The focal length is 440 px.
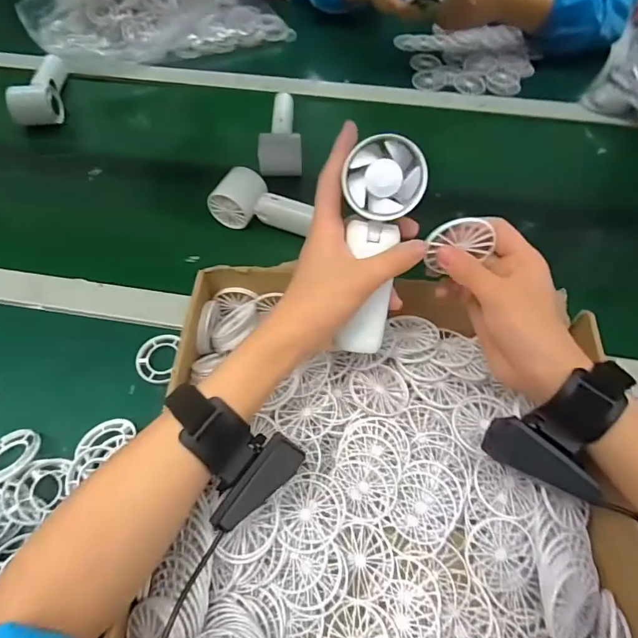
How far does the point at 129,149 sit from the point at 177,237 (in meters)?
0.24

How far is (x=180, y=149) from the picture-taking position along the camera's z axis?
1.02 m

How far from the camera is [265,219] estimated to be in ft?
1.73

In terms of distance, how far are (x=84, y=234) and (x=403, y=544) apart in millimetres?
735

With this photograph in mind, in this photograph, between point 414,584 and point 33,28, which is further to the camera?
point 33,28

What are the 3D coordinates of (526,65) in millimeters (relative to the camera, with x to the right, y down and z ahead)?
(345, -425, 743)

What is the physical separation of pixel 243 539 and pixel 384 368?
18.1cm

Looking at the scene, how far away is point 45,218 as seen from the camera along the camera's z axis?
72.7 centimetres

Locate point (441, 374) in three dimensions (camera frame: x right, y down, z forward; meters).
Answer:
(0.107, 0.048, 0.401)

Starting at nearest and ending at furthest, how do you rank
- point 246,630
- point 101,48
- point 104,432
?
point 246,630
point 104,432
point 101,48

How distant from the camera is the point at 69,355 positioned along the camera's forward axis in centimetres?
45.7

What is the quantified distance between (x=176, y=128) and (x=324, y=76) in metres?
0.35

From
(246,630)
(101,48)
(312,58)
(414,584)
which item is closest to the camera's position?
(246,630)

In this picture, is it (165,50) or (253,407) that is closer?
(253,407)

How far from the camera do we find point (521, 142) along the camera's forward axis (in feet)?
2.52

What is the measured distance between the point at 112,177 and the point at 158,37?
0.25 meters

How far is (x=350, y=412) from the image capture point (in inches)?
15.12

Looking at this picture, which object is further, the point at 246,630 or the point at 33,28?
the point at 33,28

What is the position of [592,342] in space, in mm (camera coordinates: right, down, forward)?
(223, 19, 375)

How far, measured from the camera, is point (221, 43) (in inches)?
29.53

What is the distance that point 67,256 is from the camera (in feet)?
2.55

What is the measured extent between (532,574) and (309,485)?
173 mm

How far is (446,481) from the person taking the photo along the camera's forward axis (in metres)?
0.36
